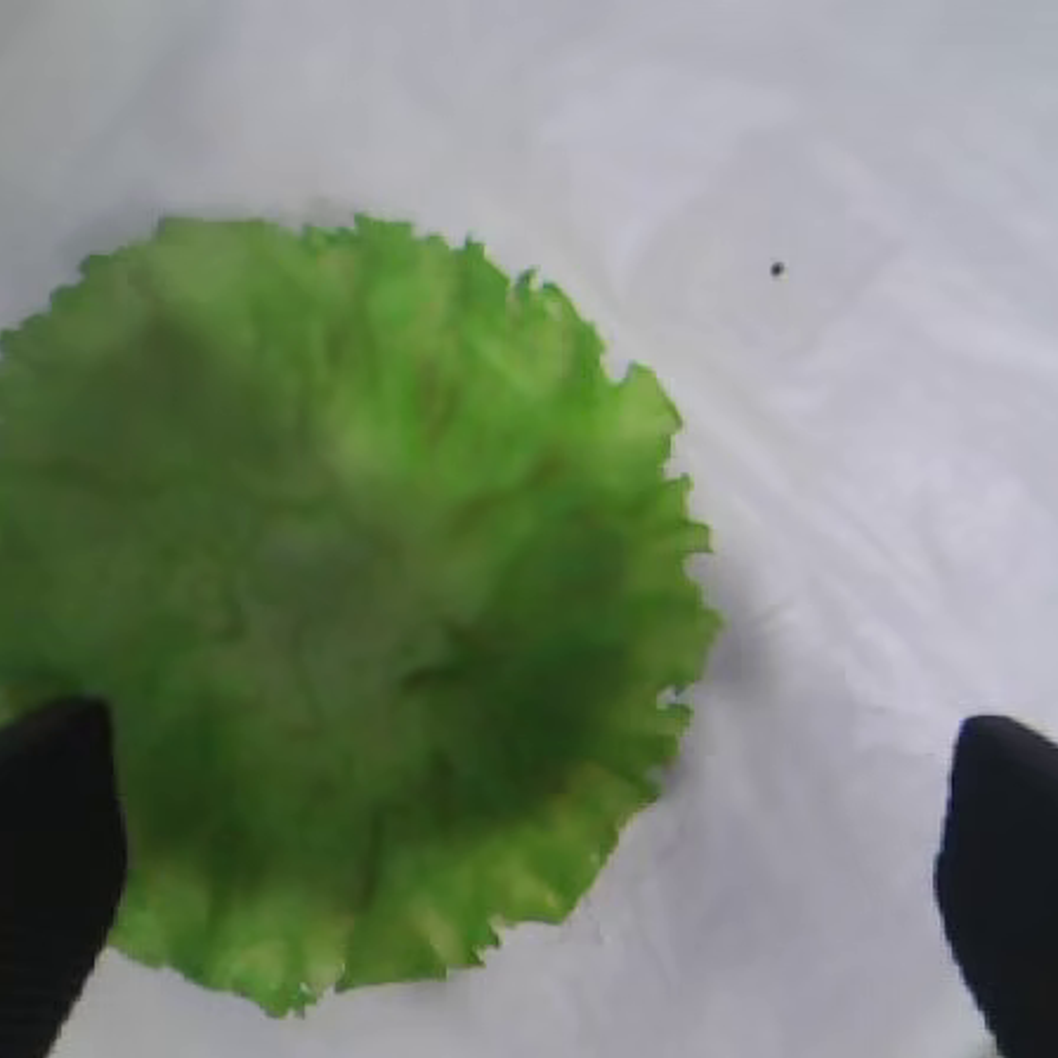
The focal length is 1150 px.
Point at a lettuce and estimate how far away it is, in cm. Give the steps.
Position in the image: (319, 591)
Edges: (313, 228), (336, 988)
Size in the image = √((336 − 313)² + (988 − 228)²) = 760 px
Physical size ≈ 11.2 cm
Depth = focal length × physical size ÷ size in the image = 1150 × 11.2 ÷ 760 = 16.9 cm
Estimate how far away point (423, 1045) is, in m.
0.189
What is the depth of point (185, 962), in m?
0.166
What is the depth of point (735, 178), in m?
0.180
